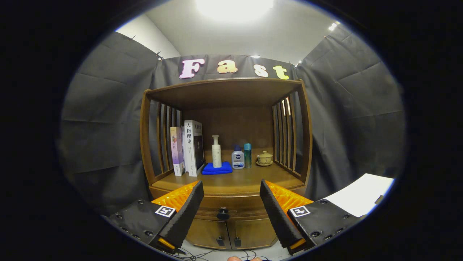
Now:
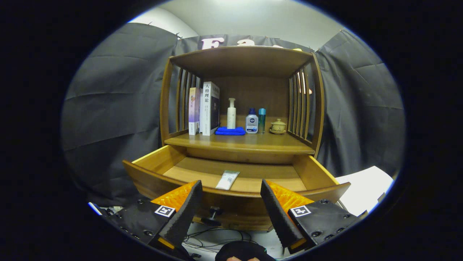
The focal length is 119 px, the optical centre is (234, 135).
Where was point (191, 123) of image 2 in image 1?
[175, 165]
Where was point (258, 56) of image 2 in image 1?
[241, 89]
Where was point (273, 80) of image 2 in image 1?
[256, 109]
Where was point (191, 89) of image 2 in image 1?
[172, 128]
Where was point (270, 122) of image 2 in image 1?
[256, 155]
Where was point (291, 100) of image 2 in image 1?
[275, 129]
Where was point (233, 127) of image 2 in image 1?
[219, 165]
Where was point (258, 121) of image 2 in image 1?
[244, 157]
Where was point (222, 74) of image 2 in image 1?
[203, 106]
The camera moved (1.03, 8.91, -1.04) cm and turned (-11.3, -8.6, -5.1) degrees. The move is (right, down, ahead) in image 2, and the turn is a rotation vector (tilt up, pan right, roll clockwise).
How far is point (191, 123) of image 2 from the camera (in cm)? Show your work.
In image 1: (175, 165)
Lens distortion: too large to triangulate
Depth ~ 49.2 cm
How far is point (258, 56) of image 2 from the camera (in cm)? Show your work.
In image 1: (241, 89)
Lens distortion: too large to triangulate
Depth ~ 35.1 cm
